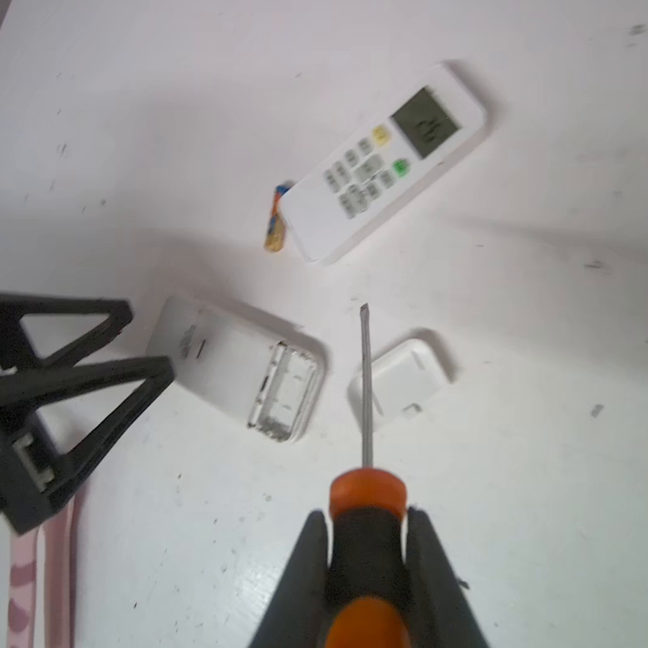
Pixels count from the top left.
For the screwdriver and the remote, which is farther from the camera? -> the remote
